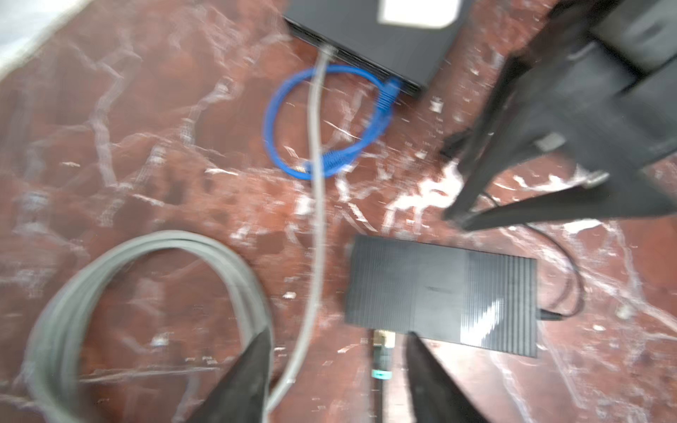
I want the one farther from the camera, pixel (x=86, y=132) or pixel (x=574, y=390).

Pixel (x=86, y=132)

Which lies at the greater depth: pixel (x=358, y=243) or pixel (x=312, y=41)?

Pixel (x=312, y=41)

Given 0.1 m, is pixel (x=516, y=289) nearer the camera than that? Write 1 for yes and 0 for no.

0

what is distance of pixel (x=420, y=300) to the camera

0.180 m

How much distance lies between pixel (x=86, y=132) and pixel (x=574, y=390), point to point?

0.509 m

What's the distance to pixel (x=422, y=363) from the camera position?

0.075 m

Please give distance of pixel (x=516, y=289) from pixel (x=422, y=363).

0.146 m

